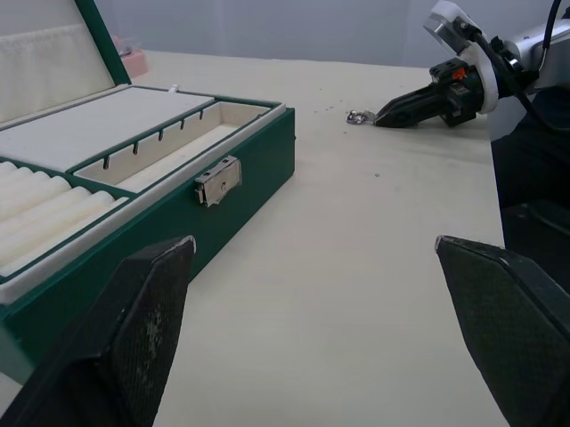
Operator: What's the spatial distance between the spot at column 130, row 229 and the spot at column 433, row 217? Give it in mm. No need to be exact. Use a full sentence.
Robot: As the crow flies, the spot at column 130, row 229 to the spot at column 433, row 217 is 195 mm.
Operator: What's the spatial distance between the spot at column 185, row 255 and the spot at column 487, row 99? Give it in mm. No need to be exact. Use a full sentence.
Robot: As the crow flies, the spot at column 185, row 255 to the spot at column 487, row 99 is 358 mm.
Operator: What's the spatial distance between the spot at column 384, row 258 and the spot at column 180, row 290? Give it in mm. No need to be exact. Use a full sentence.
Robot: As the crow flies, the spot at column 384, row 258 to the spot at column 180, row 290 is 149 mm.
